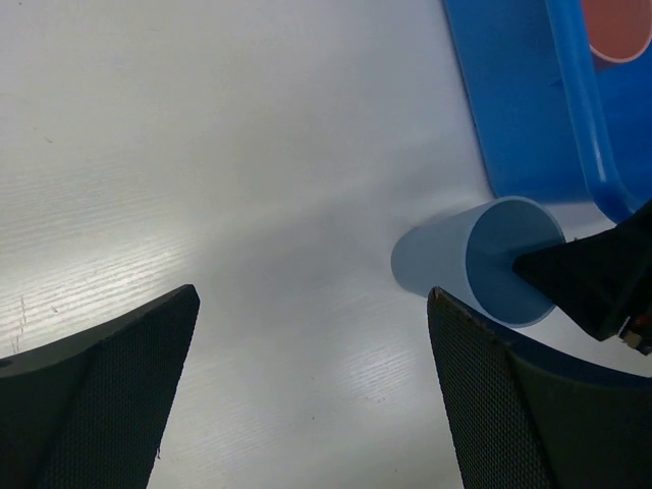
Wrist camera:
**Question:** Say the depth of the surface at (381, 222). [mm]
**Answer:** Close to 372 millimeters.

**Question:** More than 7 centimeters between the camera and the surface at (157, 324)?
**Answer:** yes

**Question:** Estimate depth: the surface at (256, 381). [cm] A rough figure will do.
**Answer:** About 33 centimeters.

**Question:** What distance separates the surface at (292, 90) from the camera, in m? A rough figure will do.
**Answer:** Around 0.35 meters.

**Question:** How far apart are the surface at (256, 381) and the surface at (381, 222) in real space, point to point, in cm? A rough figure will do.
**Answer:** roughly 18 centimeters

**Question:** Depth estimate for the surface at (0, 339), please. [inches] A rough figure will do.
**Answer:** It's about 11 inches away.

